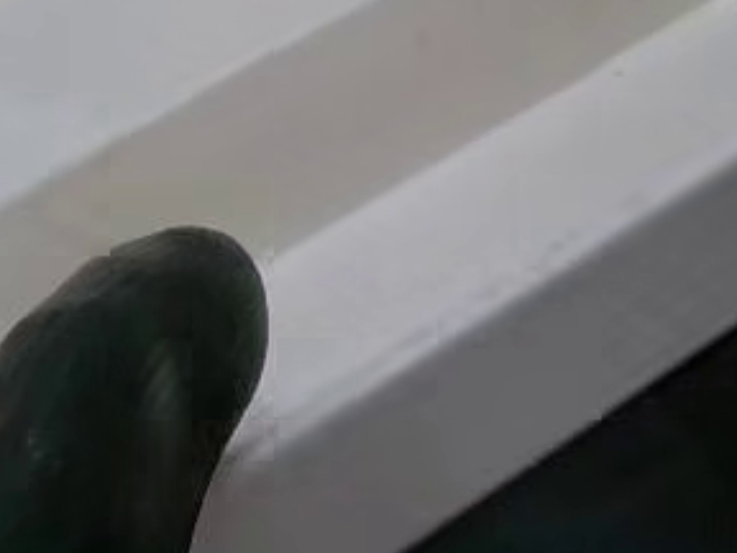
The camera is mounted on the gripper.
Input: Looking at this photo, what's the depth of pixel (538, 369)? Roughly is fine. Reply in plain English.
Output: The depth at pixel (538, 369) is 108 mm.
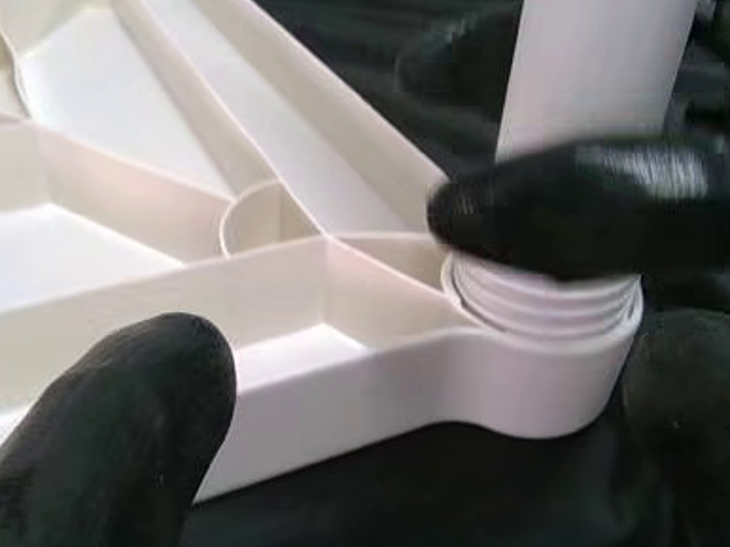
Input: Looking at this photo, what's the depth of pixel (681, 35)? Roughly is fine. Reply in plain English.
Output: The depth at pixel (681, 35) is 158 mm.
